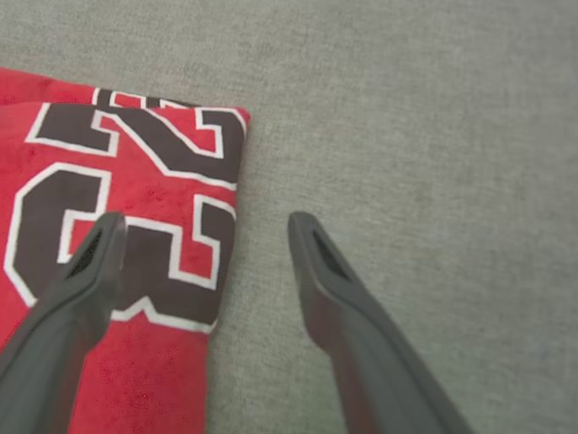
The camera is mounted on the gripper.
Using depth, how far is the spot at pixel (191, 238) from the spot at pixel (457, 77) (m)? Reply in plain English. Taking depth into account, the spot at pixel (191, 238) and the spot at pixel (457, 77) are 0.141 m apart.
Using depth, how far is the spot at pixel (347, 70) from the spot at pixel (283, 276) (m)? Reply in plain English. Taking depth into account, the spot at pixel (347, 70) and the spot at pixel (283, 276) are 0.101 m apart.
Using depth, how far is the spot at pixel (546, 318) from the spot at pixel (103, 171) (m)? Reply in plain English. Taking depth into account, the spot at pixel (546, 318) and the spot at pixel (103, 171) are 0.155 m apart.
Tell me: the spot at pixel (283, 276) or the spot at pixel (347, 70), which is nearer the camera? Reply in plain English. Measured from the camera, the closer of the spot at pixel (283, 276) and the spot at pixel (347, 70) is the spot at pixel (283, 276).
How far into the scene is the spot at pixel (546, 318), counting from the camera (m)? Reply in plain English. The distance between the lens and the spot at pixel (546, 318) is 0.155 m.
Let me know whether the spot at pixel (457, 77) is farther from the camera than 0.4 m. No
